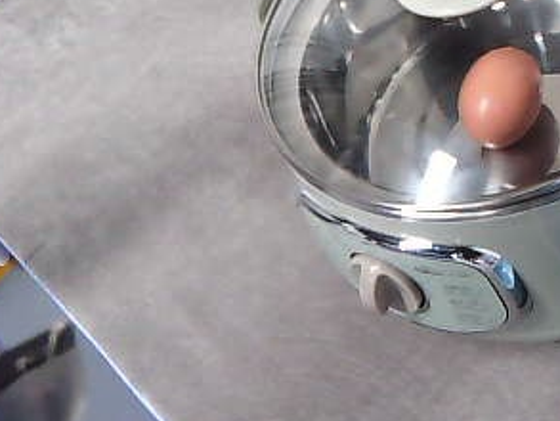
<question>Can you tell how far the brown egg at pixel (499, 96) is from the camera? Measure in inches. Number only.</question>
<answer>16.4</answer>
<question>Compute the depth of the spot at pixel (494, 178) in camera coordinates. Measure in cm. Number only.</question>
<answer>45.7</answer>
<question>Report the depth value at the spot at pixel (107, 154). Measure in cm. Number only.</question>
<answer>67.6</answer>
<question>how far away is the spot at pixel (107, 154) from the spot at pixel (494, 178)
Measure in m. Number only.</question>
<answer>0.330</answer>
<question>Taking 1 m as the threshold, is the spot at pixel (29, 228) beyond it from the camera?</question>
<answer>No.</answer>
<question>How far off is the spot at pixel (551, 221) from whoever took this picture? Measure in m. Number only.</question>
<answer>0.330</answer>
